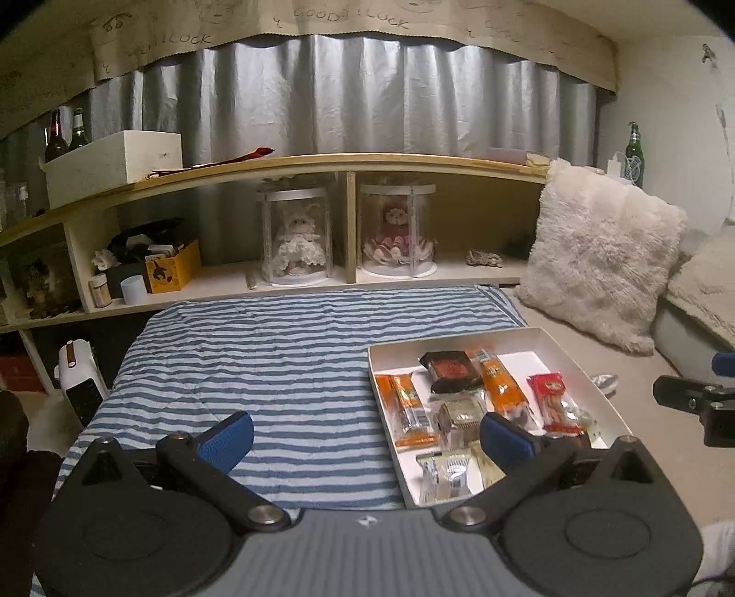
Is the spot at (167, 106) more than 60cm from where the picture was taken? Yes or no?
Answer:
yes
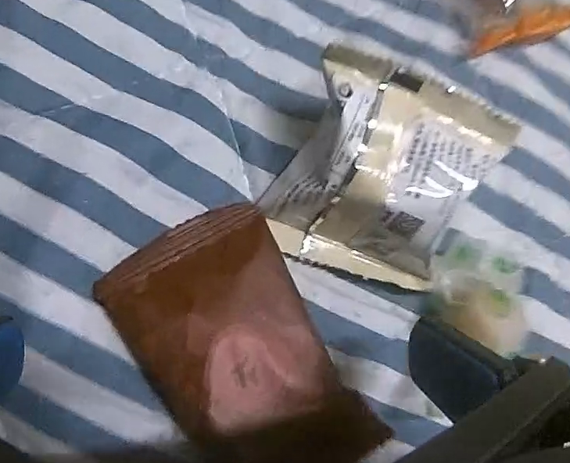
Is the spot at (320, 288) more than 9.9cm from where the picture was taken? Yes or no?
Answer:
yes
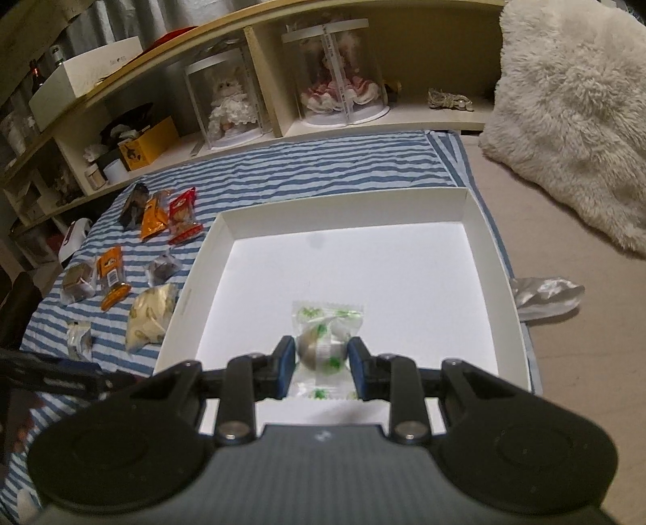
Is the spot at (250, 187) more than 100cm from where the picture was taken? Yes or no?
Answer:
no
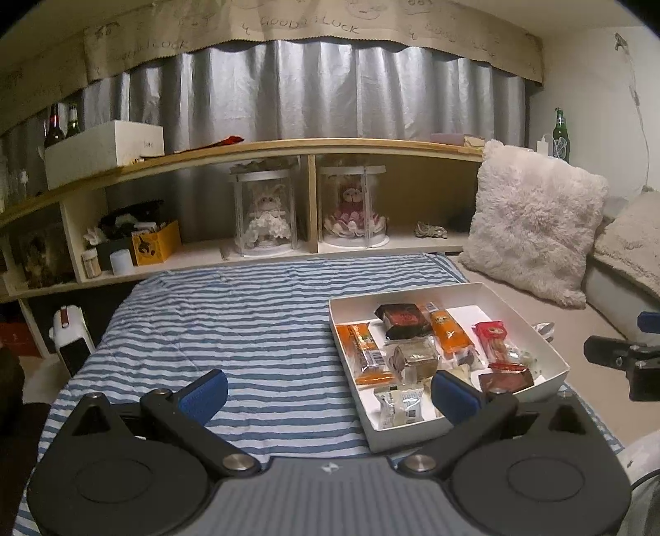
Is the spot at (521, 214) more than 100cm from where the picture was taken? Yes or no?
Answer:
no
